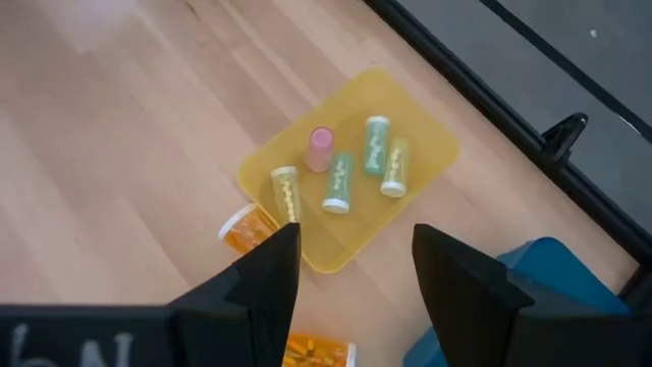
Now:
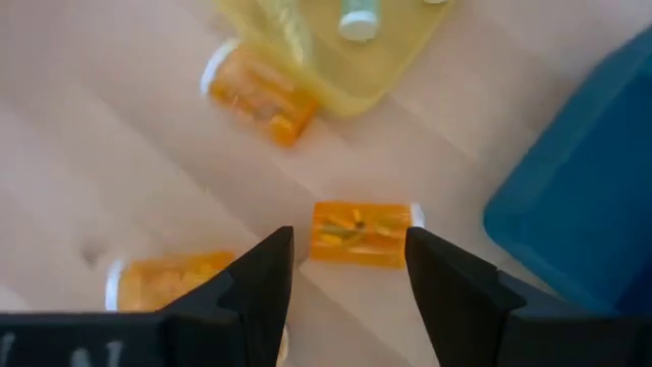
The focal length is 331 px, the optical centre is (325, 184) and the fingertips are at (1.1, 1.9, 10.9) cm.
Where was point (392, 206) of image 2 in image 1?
[336, 344]
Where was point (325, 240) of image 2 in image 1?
[286, 360]
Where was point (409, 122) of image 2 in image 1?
[362, 280]
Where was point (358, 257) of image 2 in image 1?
out of view
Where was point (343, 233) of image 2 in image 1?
[299, 358]
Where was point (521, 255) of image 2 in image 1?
out of view
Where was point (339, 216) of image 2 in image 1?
[298, 343]
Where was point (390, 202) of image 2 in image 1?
[336, 340]
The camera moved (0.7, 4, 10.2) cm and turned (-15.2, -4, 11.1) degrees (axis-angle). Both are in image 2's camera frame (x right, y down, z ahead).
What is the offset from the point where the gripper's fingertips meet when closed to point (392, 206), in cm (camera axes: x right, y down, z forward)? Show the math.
Match in image 1: (336, 344)
Lens distortion: small
Without the rotation = (336, 344) rotated by (15.2, 4, -11.1) degrees = (378, 240)
Shift in y = 240 - 206 = 34 px
Pixels from centre = 240 - 184 = 56 px
Depth = (focal length * move down - pixels from centre * move ahead) / shift = (331 * 4 - 56 * 10.2) / 34 = (1324 - 571.2) / 34 = 752.8 / 34 = 22.1 cm
Right of the camera = (x - centre x) * depth / focal length = (392 - 325) * 22.1 / 331 = 4.5 cm
Down from the camera = (y - centre y) * depth / focal length = (206 - 184) * 22.1 / 331 = 1.5 cm
From the fingertips = (right, down, depth) - fingertips = (4.5, 1.5, 22.1) - (1.1, 1.9, 10.9) = (3.4, -0.4, 11.2) cm
Between the fingers? no
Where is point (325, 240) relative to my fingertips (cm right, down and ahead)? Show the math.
Match in image 1: (286, 360)
Lens distortion: small, but the parallax is too slight for a reliable depth
Estimated depth ~ 22.0 cm
Right of the camera = (x - centre x) * depth / focal length = (325 - 325) * 22.0 / 331 = 0.0 cm
Down from the camera = (y - centre y) * depth / focal length = (240 - 184) * 22.0 / 331 = 3.7 cm
From the fingertips = (right, down, depth) - fingertips = (0.0, 3.7, 22.0) - (1.1, 1.9, 10.9) = (-1.1, 1.8, 11.1) cm
Between the fingers? no
